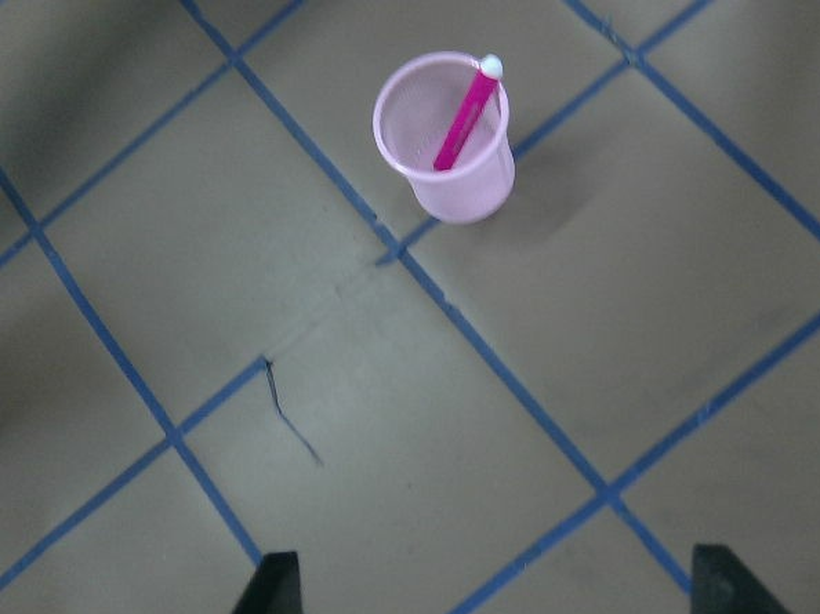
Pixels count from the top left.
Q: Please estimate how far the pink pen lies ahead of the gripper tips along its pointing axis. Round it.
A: around 25 centimetres
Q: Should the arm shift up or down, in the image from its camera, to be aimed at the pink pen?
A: up
